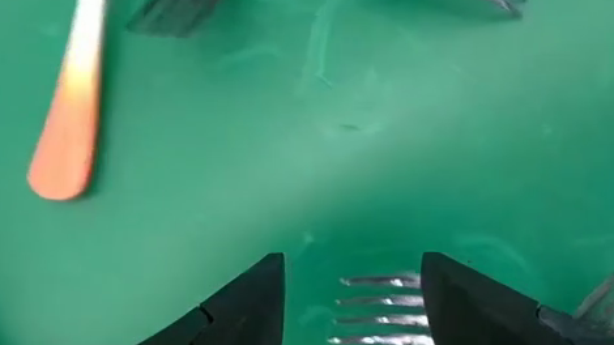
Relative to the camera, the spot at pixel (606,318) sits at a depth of 14.2 centimetres.
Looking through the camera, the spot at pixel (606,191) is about 14.5 centimetres away.
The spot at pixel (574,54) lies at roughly 15.0 centimetres from the camera.
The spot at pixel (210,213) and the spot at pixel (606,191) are 14.3 centimetres apart.
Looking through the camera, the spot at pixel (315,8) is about 16.2 centimetres away.
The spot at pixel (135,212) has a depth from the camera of 16.3 centimetres.
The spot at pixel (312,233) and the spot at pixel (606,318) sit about 10.8 centimetres from each other.
